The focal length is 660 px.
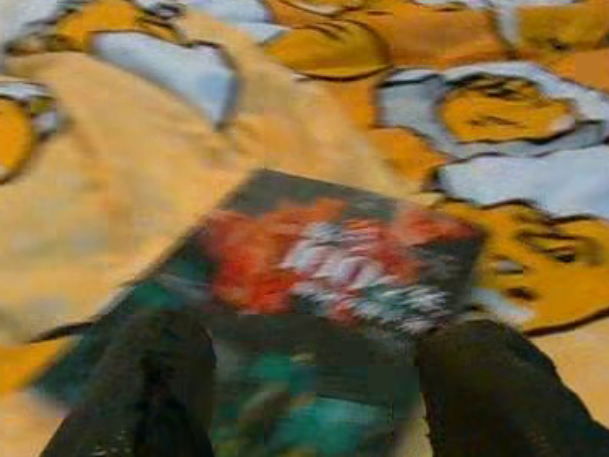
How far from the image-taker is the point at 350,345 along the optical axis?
0.278 m

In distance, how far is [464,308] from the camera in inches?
11.85

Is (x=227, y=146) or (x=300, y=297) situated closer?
(x=300, y=297)

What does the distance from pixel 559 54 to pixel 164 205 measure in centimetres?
44.8

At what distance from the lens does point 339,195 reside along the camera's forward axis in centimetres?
36.9

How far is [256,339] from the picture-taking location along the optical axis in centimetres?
27.9

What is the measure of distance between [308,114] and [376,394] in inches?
8.37

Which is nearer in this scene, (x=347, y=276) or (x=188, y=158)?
(x=347, y=276)

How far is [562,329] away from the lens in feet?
1.073

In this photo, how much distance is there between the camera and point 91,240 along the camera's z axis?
0.342m

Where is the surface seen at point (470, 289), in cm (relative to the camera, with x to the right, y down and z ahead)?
(7.6, 2.9, 31.3)

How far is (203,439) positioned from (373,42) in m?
0.565

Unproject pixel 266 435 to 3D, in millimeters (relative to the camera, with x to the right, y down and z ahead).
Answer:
(-14, 76, 238)

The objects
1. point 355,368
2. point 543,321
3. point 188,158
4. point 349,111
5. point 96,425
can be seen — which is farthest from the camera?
point 349,111

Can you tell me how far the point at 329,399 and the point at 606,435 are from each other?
0.189 meters

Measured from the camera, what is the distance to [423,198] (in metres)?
0.419

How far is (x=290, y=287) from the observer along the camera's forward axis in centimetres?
30.7

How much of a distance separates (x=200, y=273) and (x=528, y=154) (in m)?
0.269

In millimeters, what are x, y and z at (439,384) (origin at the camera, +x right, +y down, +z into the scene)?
(19, 23, 95)

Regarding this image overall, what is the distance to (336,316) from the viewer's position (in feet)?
0.959

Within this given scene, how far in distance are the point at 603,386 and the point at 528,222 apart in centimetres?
12.8

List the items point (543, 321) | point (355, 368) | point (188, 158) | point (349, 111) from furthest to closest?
point (349, 111), point (188, 158), point (543, 321), point (355, 368)
